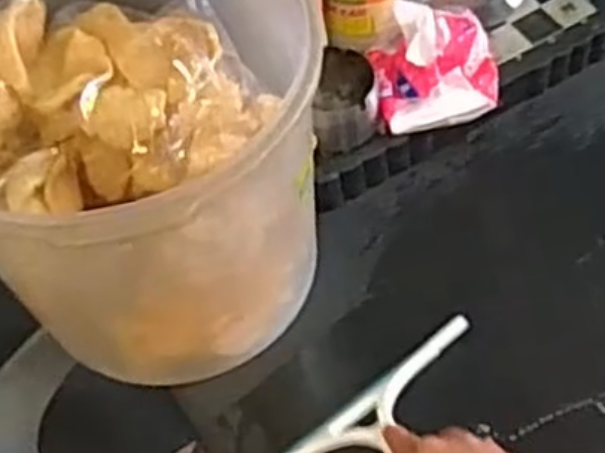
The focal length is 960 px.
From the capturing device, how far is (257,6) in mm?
756

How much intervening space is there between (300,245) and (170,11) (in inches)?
7.90

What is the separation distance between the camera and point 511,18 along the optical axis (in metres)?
0.950

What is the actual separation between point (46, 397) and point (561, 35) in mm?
611

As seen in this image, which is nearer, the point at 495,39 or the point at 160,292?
the point at 160,292

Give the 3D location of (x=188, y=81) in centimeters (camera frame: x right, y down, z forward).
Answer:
(-7.9, -10.2, 70.9)

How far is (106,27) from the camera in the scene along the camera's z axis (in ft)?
2.361

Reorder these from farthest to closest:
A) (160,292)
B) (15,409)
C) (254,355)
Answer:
(15,409) > (254,355) > (160,292)

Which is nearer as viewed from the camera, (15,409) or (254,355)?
(254,355)

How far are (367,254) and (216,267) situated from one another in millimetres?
204

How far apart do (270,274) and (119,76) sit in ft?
0.596

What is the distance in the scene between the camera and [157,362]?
31.12 inches

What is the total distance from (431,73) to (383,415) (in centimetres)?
32.1

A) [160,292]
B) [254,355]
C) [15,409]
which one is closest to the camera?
[160,292]

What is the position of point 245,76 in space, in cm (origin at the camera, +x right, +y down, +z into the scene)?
(-4.2, -11.2, 75.3)

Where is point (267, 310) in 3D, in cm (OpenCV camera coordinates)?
(-2.8, 6.9, 79.0)

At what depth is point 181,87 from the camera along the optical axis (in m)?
0.705

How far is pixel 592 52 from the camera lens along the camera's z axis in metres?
0.960

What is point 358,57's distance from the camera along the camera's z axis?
88.5 cm

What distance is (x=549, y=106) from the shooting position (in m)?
0.944

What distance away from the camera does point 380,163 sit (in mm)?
902

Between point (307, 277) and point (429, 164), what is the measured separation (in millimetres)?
166
